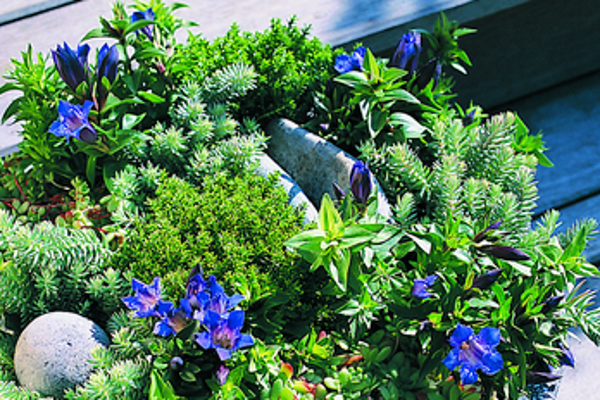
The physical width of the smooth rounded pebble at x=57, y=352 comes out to 57 mm.
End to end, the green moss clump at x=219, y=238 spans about 107 mm.
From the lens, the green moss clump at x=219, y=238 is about 714 mm away.
